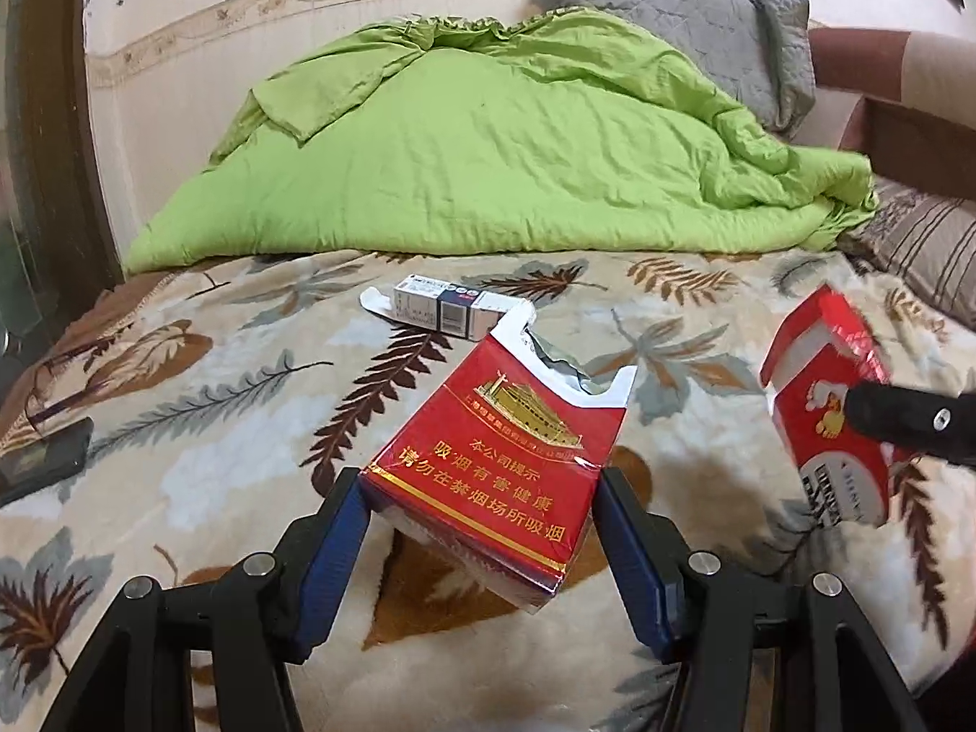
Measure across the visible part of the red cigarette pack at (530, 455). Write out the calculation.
True size: about 5.3 cm
Endpoints: (435, 391), (593, 498)
Apparent size = sqrt((593 - 435)^2 + (498 - 391)^2) = 191 px
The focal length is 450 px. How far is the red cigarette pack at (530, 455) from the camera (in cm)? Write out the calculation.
Distance from the camera = focal length * true size / apparent size = 450 * 5.3 / 191 = 12.5 cm
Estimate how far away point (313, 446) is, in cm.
25.4
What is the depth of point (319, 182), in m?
0.546
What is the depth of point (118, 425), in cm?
26.8
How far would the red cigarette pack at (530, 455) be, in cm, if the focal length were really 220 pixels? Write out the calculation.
Distance from the camera = focal length * true size / apparent size = 220 * 5.3 / 191 = 6.1 cm
